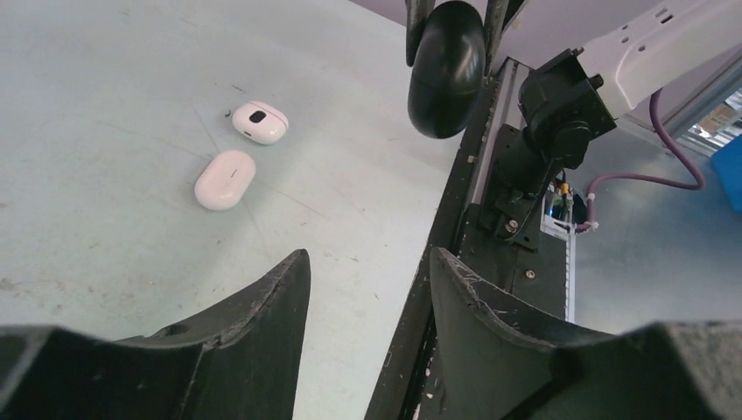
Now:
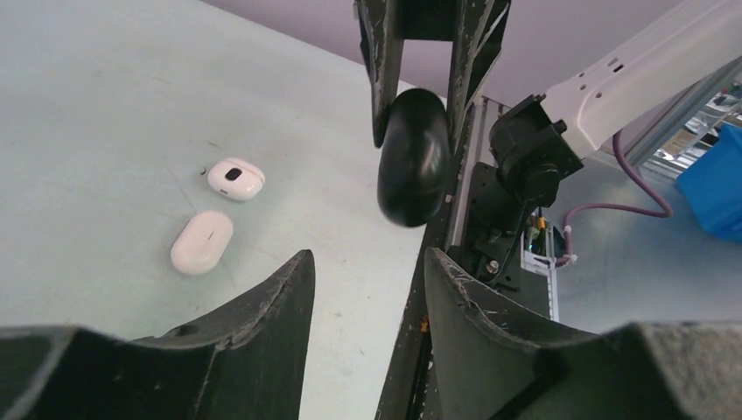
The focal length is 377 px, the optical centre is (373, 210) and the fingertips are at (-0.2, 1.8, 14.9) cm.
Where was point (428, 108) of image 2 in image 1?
[466, 15]
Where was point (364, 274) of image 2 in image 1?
[382, 223]
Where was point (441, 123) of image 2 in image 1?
[478, 35]
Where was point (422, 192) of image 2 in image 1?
[456, 94]
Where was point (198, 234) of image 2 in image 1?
[221, 172]
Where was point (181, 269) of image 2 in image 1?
[204, 203]
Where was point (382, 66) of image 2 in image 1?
out of view
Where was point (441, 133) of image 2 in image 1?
[478, 43]
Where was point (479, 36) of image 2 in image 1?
out of view
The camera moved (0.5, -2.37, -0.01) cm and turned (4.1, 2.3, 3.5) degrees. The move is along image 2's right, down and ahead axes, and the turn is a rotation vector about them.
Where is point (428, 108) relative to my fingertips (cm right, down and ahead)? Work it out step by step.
Same point in image 1: (466, 15)
Lens distortion: small
Without the rotation = (466, 15) rotated by (-4.1, -2.3, -3.5) degrees = (437, 45)
Shift in y = 45 - 108 = -63 px
Pixels from centre = 45 - 210 = -165 px
Depth = (focal length · move down - pixels from centre · move ahead) / shift = (377 · (-2.37) - (-165) · (-0.01)) / (-63) = (-893.49 - 1.65) / (-63) = -895.14 / (-63) = 14.2 cm
Right of the camera = (x - centre x) · depth / focal length = (428 - 373) · 14.2 / 377 = 2.1 cm
Down from the camera = (y - centre y) · depth / focal length = (108 - 210) · 14.2 / 377 = -3.8 cm
From the fingertips = (right, down, depth) - fingertips = (2.1, -3.8, 14.2) - (-0.2, 1.8, 14.9) = (2.3, -5.6, -0.7) cm
If I closed now, would that point be between the fingertips? no
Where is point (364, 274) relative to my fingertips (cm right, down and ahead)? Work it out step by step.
Same point in image 1: (382, 223)
Lens distortion: small
Without the rotation = (382, 223) rotated by (-4.1, -2.3, -3.5) degrees = (368, 250)
Shift in y = 250 - 274 = -24 px
Pixels from centre = 250 - 210 = 40 px
Depth = (focal length · move down - pixels from centre · move ahead) / shift = (377 · (-2.37) - 40 · (-0.01)) / (-24) = (-893.49 - (-0.4)) / (-24) = -893.09 / (-24) = 37.2 cm
Right of the camera = (x - centre x) · depth / focal length = (364 - 373) · 37.2 / 377 = -0.9 cm
Down from the camera = (y - centre y) · depth / focal length = (274 - 210) · 37.2 / 377 = 6.3 cm
From the fingertips = (right, down, depth) - fingertips = (-0.9, 6.3, 37.2) - (-0.2, 1.8, 14.9) = (-0.7, 4.5, 22.3) cm
If I closed now, would that point be between the fingertips? no
